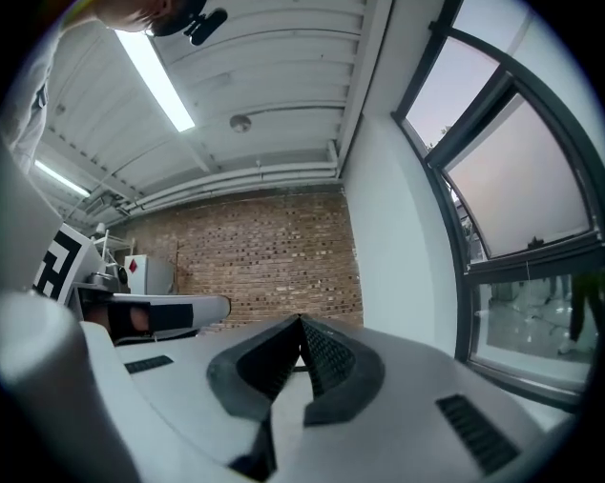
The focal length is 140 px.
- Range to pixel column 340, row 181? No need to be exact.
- Its depth is about 83 inches.
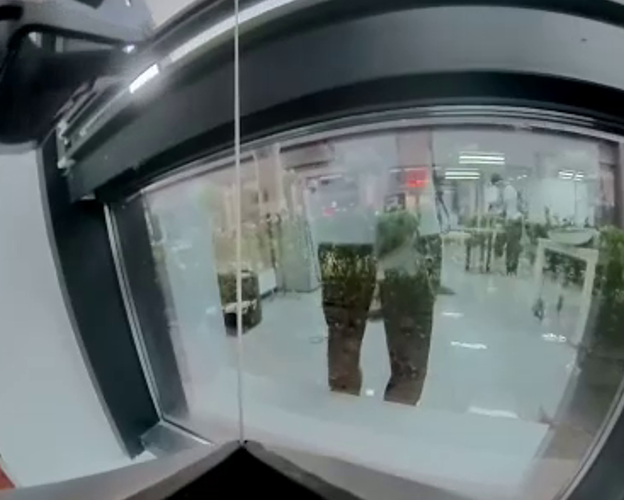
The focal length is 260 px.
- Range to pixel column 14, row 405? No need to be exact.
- Its depth is about 9 inches.
